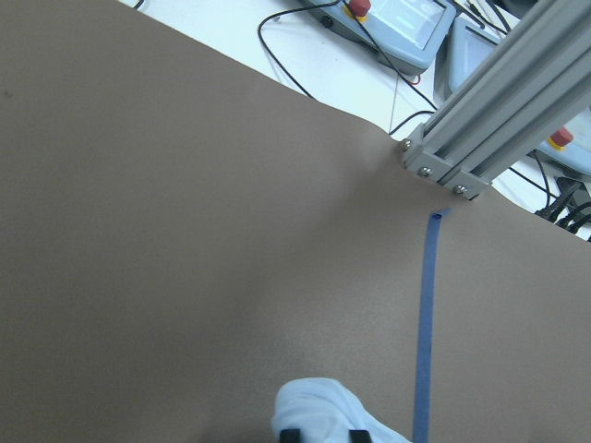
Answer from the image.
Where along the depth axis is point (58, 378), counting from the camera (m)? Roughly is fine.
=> Approx. 0.18 metres
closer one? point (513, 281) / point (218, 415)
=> Point (218, 415)
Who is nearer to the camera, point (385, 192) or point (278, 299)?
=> Point (278, 299)
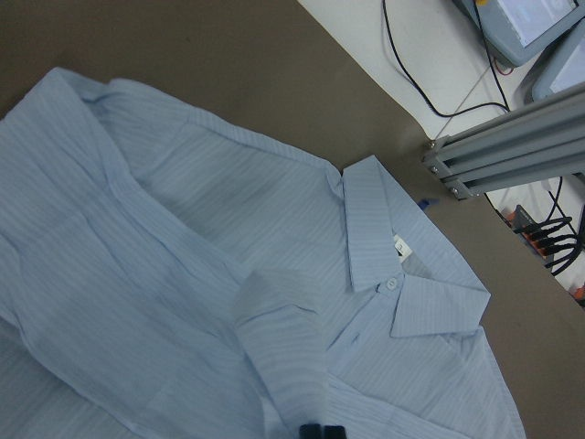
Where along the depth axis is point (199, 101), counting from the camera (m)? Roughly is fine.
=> Approx. 0.38 metres
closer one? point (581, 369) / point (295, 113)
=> Point (295, 113)
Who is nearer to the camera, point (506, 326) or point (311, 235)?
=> Point (311, 235)
